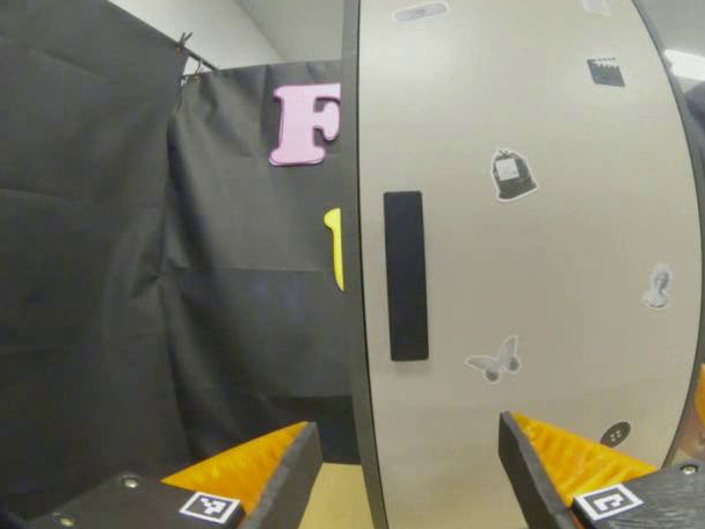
Say how much deeper the point at x=239, y=128 sits than the point at x=527, y=70. Roughly is fine. 91 cm
what depth is the point at x=283, y=23 at
Roughly is fine. 252 cm
Check the photo: how much farther is the point at x=237, y=188 than the point at x=399, y=393? Roughly is fine. 83 cm
the depth at the point at x=687, y=233? Roughly is fine. 27 cm
Estimate the distance from the camera to the point at x=518, y=140. Roughly is fine. 29 cm
